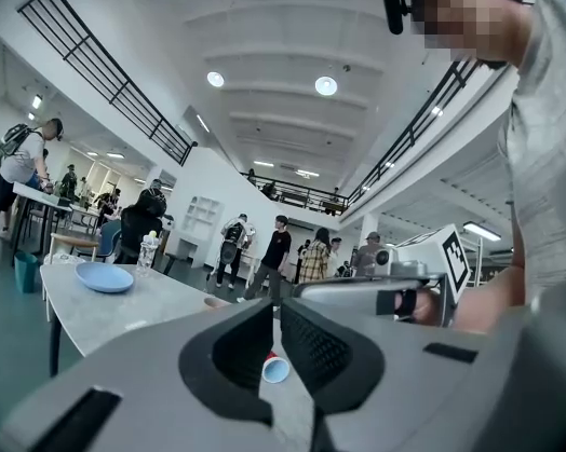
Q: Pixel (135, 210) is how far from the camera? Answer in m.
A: 1.22 meters
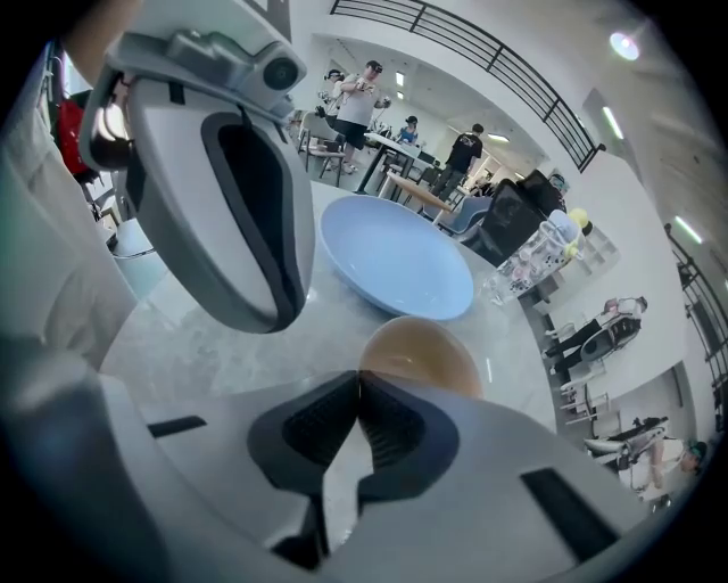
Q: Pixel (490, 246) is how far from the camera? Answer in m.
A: 0.64 meters
